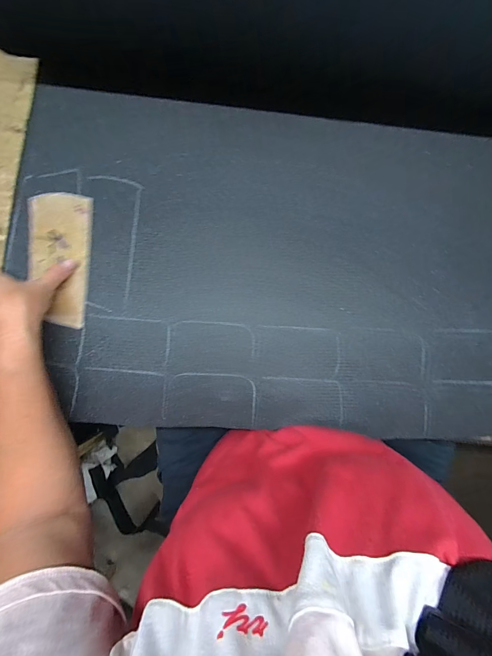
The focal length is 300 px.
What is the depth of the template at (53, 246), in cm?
37.2
